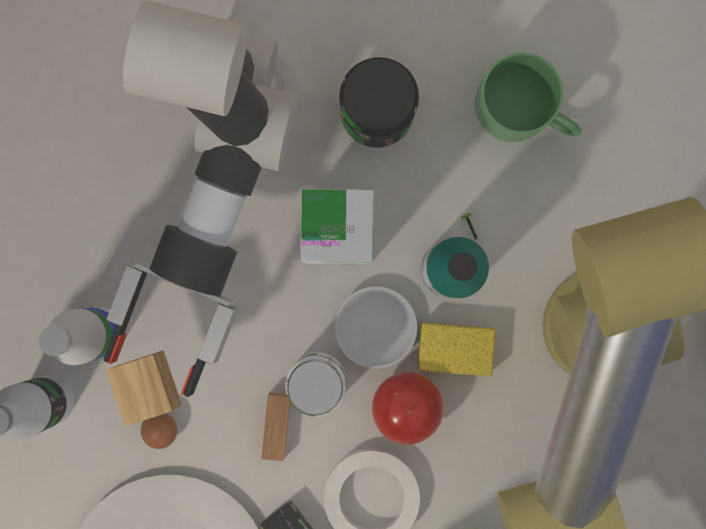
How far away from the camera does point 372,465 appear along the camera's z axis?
1.484 m

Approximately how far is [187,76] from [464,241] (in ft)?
1.334

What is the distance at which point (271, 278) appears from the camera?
1.512 metres

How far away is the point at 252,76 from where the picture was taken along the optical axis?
1371 millimetres

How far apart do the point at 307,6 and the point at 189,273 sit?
390 mm

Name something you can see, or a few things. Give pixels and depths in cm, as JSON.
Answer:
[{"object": "bottle", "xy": [78, 335], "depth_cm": 132.4}, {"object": "bowl", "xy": [376, 327], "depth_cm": 150.7}]

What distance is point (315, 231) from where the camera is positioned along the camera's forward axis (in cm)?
130.5

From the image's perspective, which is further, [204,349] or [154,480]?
[154,480]

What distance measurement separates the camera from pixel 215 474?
1508 millimetres

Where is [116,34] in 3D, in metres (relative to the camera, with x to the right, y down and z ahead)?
(-0.280, -0.273, 1.517)

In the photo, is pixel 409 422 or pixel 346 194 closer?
pixel 346 194

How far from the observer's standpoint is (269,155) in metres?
1.312

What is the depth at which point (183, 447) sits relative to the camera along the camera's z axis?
1509 mm

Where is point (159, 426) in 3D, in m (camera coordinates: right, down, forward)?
(-0.221, 0.186, 1.468)

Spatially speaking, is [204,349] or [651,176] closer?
[204,349]

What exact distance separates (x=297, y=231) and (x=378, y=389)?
8.30 inches

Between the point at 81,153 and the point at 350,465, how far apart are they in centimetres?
48.4

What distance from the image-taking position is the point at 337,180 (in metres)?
1.513
